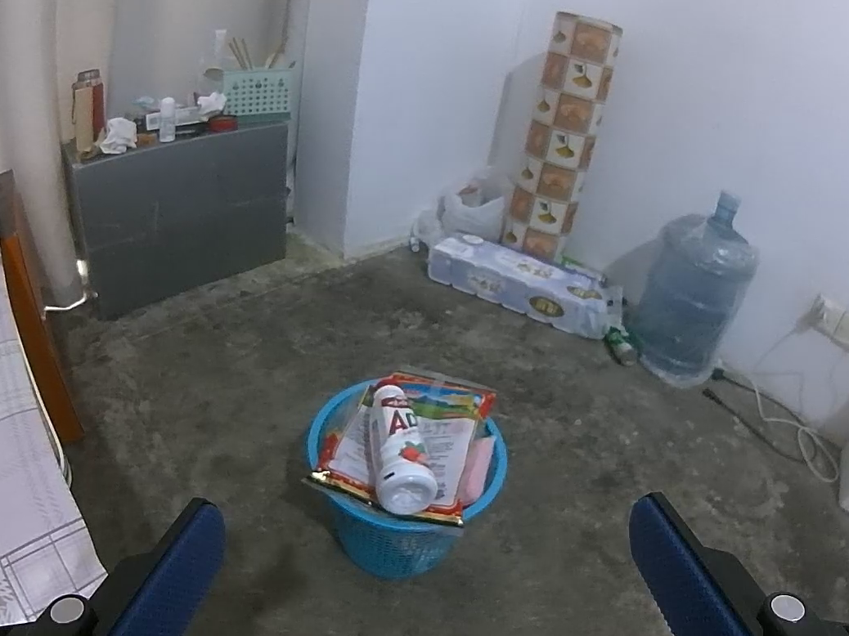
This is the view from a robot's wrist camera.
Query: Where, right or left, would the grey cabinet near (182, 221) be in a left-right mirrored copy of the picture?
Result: Right
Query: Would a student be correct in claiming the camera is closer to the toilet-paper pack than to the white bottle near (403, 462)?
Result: No
